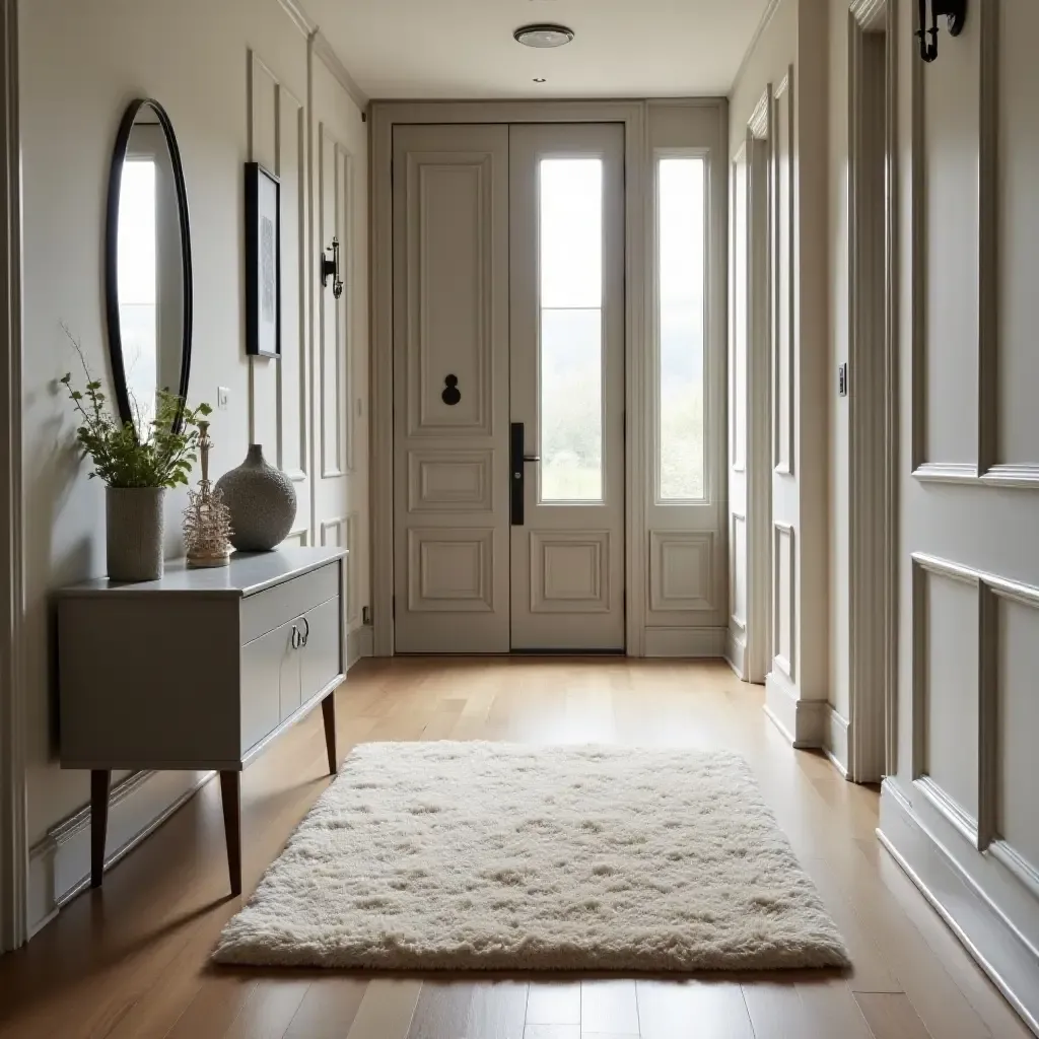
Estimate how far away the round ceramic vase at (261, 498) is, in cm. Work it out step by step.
Edges: (256, 443), (257, 552)
Physical span ≈ 30.7 cm
Span in the image = sqrt((257 - 256)^2 + (552 - 443)^2) = 109 px
Focal length ≈ 1190 px
Distance = focal length * physical span / span in the image = 1190 * 30.7 / 109 = 335.2 cm
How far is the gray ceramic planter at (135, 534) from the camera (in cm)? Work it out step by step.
Edges: (135, 487), (135, 583)
Physical span ≈ 21.7 cm
Span in the image = 583 - 487 = 96 px
Distance = focal length * physical span / span in the image = 1190 * 21.7 / 96 = 269.0 cm
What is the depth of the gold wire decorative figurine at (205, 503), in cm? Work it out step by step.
Edges: (200, 421), (212, 567)
Physical span ≈ 37.7 cm
Span in the image = sqrt((212 - 200)^2 + (567 - 421)^2) = 146 px
Distance = focal length * physical span / span in the image = 1190 * 37.7 / 146 = 307.3 cm
